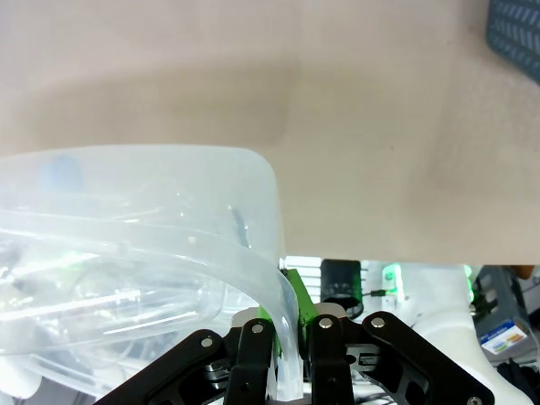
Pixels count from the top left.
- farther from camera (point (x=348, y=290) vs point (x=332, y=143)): point (x=348, y=290)
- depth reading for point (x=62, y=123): 34.1 centimetres
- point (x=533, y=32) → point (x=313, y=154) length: 23.4 centimetres
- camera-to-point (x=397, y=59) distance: 26.0 centimetres
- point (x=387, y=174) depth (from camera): 33.1 centimetres
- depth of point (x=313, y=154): 32.9 centimetres
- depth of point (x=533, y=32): 15.4 centimetres
